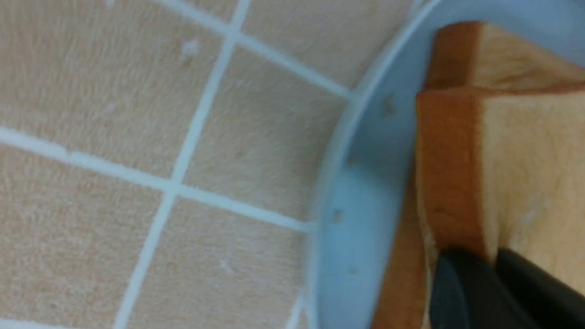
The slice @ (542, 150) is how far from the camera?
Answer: Close to 0.121 m.
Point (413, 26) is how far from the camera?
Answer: Close to 0.142 m.
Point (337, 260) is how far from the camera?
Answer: Close to 0.141 m.
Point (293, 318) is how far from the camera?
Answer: Close to 0.145 m.
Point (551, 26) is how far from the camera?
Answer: Close to 0.168 m.
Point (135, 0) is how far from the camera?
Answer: Close to 0.108 m.
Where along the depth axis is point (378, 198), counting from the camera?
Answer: It's about 0.148 m away.
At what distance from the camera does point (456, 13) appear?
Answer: I'd estimate 0.146 m.
